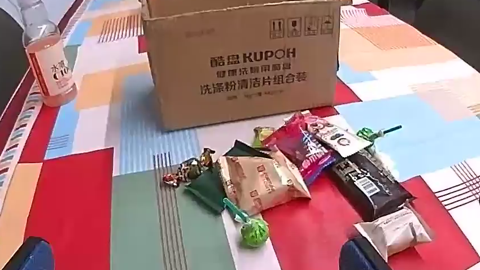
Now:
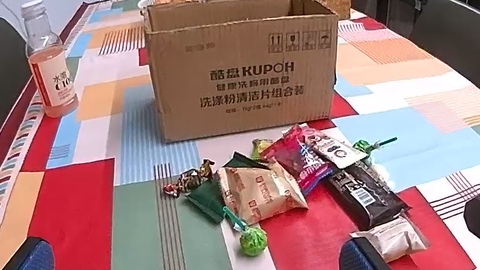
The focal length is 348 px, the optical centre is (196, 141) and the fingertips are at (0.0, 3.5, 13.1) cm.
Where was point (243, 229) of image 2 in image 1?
[244, 220]
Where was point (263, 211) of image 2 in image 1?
[265, 201]
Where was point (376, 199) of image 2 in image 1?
[381, 188]
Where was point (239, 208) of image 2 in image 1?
[240, 199]
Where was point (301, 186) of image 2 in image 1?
[303, 175]
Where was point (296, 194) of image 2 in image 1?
[298, 183]
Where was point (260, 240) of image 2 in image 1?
[262, 232]
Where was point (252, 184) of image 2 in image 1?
[254, 173]
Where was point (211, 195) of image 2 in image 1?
[212, 184]
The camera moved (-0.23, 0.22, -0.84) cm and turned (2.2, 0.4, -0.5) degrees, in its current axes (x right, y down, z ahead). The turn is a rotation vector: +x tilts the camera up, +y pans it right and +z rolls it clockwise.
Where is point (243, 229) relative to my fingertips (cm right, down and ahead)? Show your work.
Same point in image 1: (244, 220)
Lens distortion: small
With the camera's turn undone = (244, 220) rotated by (-2.2, -0.4, 0.5) degrees = (241, 235)
Shift in y = 235 - 229 = 6 px, too small to triangulate
Estimated depth: about 31.9 cm
Right of the camera: about 4.4 cm
Down from the camera: about 8.3 cm
Offset = (right, down, depth) - fingertips = (4.4, 8.3, 31.9) - (0.0, 3.5, 13.1) = (4.4, 4.8, 18.8) cm
Is that point where the fingertips would close? no
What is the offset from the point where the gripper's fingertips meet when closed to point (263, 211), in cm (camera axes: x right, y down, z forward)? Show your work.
Same point in image 1: (265, 201)
Lens distortion: small
With the camera's turn undone = (265, 201) rotated by (-2.2, -0.4, 0.5) degrees = (262, 215)
Shift in y = 215 - 211 = 4 px, too small to triangulate
Estimated depth: about 32.5 cm
Right of the camera: about 6.4 cm
Down from the camera: about 6.7 cm
Offset = (right, down, depth) - fingertips = (6.4, 6.7, 32.5) - (0.0, 3.5, 13.1) = (6.4, 3.2, 19.4) cm
Is that point where the fingertips would close? no
